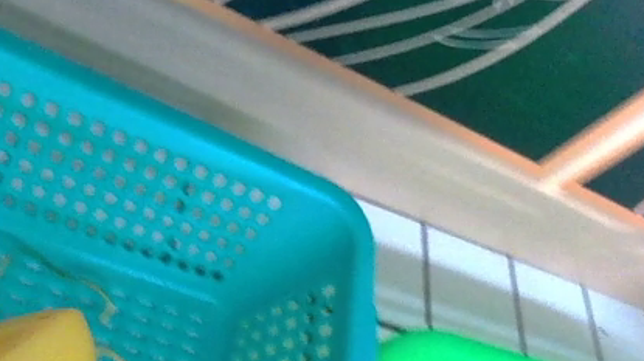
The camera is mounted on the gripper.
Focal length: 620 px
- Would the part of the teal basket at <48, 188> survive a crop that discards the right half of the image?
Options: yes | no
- yes
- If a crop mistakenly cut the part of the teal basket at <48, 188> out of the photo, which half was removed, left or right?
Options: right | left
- left
